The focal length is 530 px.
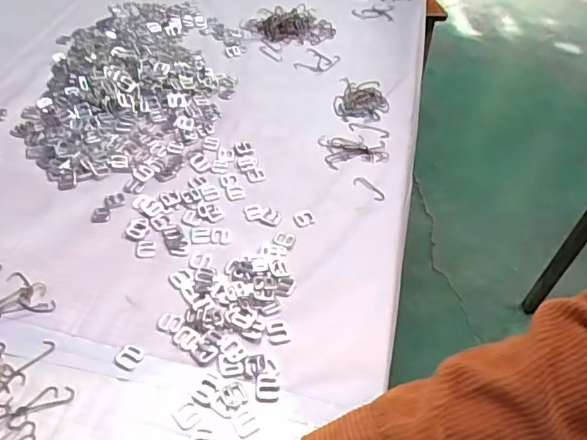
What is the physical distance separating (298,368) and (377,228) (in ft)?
0.546

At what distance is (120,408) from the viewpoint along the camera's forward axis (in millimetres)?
368

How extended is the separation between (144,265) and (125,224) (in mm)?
51

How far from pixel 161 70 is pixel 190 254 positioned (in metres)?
0.273

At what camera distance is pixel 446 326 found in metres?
1.388

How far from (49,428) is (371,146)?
405 mm

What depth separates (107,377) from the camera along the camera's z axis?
1.260 ft

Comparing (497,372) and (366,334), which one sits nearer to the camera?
(497,372)

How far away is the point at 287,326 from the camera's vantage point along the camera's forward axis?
42.4 cm

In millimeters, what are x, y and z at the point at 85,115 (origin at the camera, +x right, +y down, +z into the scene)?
(-225, -112, 575)

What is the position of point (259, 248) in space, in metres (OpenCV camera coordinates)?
(-0.030, 0.025, 0.475)

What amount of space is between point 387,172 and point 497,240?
3.968 ft

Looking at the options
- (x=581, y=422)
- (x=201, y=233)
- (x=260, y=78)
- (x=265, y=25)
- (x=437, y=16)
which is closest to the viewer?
(x=581, y=422)

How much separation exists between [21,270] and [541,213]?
67.53 inches

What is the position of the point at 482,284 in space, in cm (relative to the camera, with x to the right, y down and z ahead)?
(53.0, 18.1, 149.0)

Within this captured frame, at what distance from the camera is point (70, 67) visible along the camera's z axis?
636 millimetres

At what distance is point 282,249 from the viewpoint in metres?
0.477

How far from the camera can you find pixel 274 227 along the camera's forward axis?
494 millimetres

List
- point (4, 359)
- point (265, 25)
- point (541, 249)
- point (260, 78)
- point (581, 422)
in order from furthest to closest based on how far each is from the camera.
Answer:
point (541, 249) > point (265, 25) > point (260, 78) > point (4, 359) > point (581, 422)

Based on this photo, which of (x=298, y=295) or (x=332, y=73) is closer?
(x=298, y=295)

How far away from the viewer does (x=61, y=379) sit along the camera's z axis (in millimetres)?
379

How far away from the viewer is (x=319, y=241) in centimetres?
48.9

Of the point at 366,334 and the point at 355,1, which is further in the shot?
the point at 355,1
